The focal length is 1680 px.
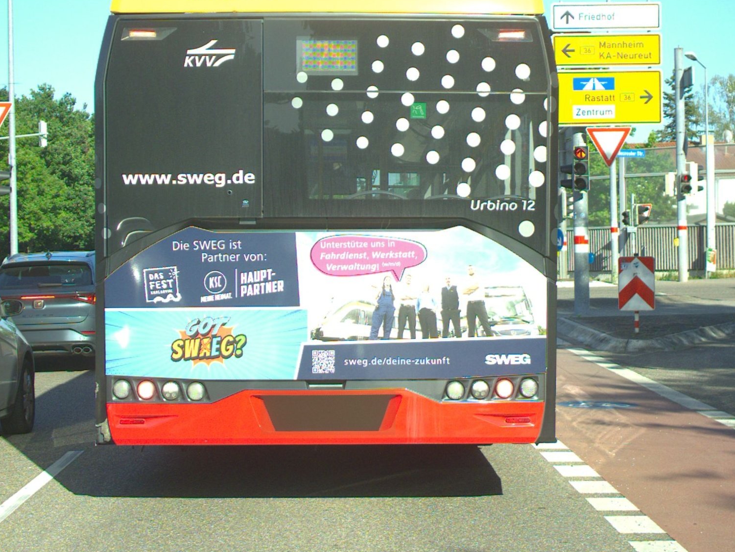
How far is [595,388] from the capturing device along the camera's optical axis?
17179 millimetres

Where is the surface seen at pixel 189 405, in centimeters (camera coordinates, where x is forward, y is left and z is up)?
(909, 96, -70)

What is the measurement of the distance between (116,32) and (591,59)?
22.5 metres

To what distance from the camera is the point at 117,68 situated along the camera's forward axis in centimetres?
900

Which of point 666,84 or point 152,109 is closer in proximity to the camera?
point 152,109

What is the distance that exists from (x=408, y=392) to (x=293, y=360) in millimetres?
645

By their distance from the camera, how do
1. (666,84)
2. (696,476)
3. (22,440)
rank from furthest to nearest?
(666,84) > (22,440) > (696,476)

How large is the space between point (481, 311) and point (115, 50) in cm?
243

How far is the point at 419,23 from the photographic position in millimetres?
9018

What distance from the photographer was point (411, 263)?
29.6ft

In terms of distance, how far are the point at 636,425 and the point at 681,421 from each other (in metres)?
0.60

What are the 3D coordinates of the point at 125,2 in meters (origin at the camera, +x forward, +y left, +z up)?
(9.07, 1.31, 1.47)

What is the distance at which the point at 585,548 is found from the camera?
8.36 metres

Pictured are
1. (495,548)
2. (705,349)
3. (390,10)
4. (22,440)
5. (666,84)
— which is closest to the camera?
(495,548)

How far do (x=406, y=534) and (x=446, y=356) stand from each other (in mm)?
993

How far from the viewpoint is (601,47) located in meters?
30.6

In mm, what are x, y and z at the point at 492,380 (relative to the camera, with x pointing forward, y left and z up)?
(9086, -676, -560)

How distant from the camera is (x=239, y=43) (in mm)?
9047

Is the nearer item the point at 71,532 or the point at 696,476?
the point at 71,532

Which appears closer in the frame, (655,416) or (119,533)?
(119,533)

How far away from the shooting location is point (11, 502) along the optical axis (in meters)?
9.89

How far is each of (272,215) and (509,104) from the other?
1423mm

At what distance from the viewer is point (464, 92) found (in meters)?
9.06
